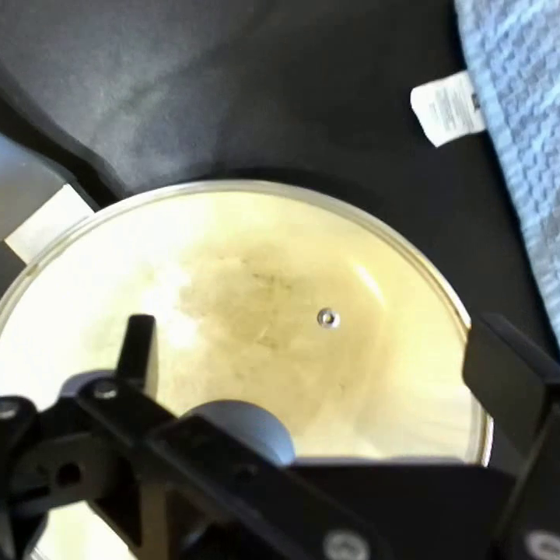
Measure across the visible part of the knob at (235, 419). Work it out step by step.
Physical size ≈ 4.7 cm
Edge pixels: (203, 404), (294, 448)
Apparent size = √((294 − 203)² + (448 − 404)²) = 101 px
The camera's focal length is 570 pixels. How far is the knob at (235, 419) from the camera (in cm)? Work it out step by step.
Depth = focal length × physical size / apparent size = 570 × 4.7 / 101 = 26.5 cm
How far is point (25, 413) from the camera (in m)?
0.106
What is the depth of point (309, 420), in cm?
38.0
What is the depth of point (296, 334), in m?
0.364
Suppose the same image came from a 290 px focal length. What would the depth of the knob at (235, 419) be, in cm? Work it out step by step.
Depth = focal length × physical size / apparent size = 290 × 4.7 / 101 = 13.5 cm
